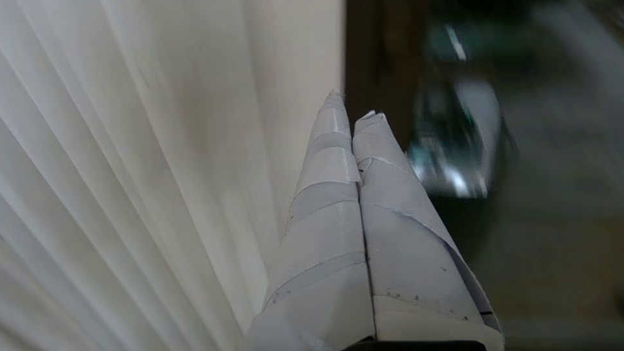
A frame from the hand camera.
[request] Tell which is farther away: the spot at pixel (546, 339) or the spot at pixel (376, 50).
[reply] spot at pixel (546, 339)
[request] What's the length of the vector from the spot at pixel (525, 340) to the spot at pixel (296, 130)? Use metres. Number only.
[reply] 1.117
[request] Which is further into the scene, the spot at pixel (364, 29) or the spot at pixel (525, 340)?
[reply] spot at pixel (525, 340)
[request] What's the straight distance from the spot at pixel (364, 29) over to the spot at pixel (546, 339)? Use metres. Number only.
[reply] 1.187
